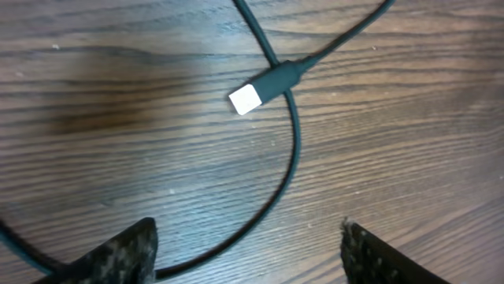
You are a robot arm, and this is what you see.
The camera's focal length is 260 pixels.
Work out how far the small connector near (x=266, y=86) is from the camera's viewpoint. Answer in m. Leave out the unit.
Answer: 0.133
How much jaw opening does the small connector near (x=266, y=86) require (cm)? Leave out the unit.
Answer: 1.4
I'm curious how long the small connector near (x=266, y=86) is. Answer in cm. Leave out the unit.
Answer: 4.3
